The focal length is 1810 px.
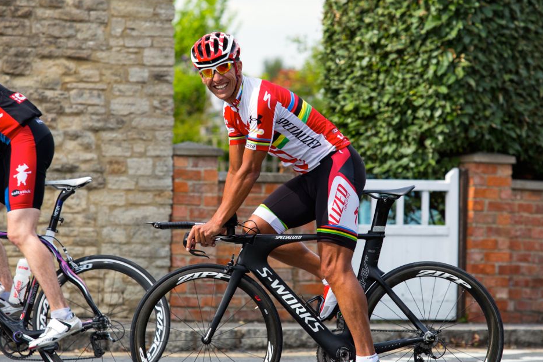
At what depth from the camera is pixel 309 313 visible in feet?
32.6

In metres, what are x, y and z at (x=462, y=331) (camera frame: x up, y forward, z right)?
(-1.38, 16.51, 1.74)

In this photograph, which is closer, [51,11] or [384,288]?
[384,288]

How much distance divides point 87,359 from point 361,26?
32.1ft

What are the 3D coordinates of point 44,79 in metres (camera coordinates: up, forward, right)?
(1.04, 18.55, -2.33)

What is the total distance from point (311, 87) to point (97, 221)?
30.9 meters

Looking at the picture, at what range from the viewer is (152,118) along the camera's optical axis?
18818mm

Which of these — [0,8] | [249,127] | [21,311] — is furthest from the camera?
[0,8]

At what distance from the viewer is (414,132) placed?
19.7 m

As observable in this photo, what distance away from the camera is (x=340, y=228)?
9718 millimetres

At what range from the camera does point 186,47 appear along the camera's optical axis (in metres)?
60.6

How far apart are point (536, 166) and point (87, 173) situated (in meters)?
5.32

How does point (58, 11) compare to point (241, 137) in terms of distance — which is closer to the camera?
point (241, 137)

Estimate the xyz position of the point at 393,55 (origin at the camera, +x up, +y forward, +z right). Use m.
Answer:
(1.37, 19.86, 1.33)

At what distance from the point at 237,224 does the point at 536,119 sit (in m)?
10.5

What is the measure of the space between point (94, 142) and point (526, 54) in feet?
15.7

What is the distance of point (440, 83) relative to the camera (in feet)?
63.3

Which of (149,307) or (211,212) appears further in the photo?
(211,212)

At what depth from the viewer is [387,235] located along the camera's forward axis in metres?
18.9

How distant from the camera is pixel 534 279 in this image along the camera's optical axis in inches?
775

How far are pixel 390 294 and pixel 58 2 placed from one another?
9396 mm

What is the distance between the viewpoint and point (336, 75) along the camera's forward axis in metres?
21.6

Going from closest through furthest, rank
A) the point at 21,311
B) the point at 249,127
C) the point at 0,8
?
1. the point at 249,127
2. the point at 21,311
3. the point at 0,8
